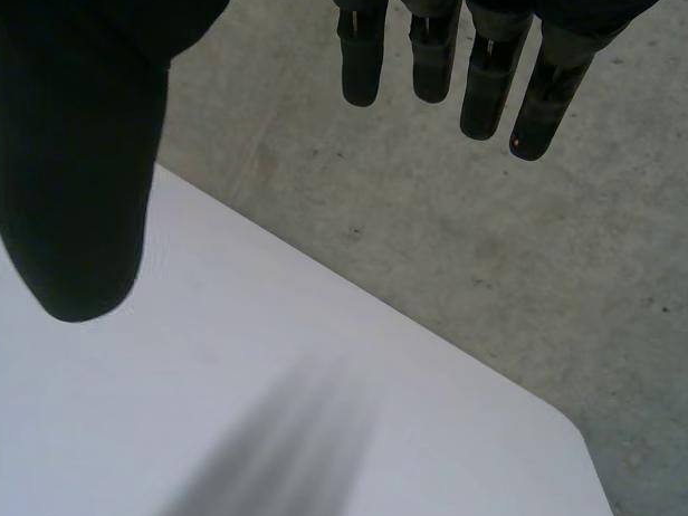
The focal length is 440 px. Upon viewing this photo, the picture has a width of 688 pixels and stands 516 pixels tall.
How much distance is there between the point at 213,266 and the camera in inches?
21.88

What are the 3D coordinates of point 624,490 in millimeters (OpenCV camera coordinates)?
(435, 361, 675)

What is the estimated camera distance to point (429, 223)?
0.663 meters

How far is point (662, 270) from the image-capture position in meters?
0.591

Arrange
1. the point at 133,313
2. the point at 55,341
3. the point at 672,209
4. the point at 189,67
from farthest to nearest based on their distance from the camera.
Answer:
the point at 189,67, the point at 672,209, the point at 133,313, the point at 55,341

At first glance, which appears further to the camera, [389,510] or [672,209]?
[672,209]

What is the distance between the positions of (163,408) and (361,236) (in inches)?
16.93

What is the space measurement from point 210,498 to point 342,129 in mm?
526

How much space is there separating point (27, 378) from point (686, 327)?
0.750m

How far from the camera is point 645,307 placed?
1.993 feet

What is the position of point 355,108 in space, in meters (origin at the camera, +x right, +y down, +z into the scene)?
(0.018, -0.222, 0.653)

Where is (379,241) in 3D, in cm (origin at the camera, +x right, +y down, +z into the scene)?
(5.5, -2.5, 69.1)

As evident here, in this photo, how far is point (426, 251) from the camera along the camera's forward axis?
67.4cm

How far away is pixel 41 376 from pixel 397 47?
56.9 cm

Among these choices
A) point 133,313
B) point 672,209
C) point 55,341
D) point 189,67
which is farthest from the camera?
point 189,67

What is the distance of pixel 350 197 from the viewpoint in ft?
2.253

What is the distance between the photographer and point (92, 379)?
318 millimetres

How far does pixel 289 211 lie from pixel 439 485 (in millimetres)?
464

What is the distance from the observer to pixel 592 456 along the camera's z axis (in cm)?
67.2

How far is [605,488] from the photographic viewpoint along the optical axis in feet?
2.223

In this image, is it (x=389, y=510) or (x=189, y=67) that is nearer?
(x=389, y=510)

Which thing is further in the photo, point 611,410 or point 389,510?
point 611,410

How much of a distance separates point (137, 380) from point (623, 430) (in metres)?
0.681
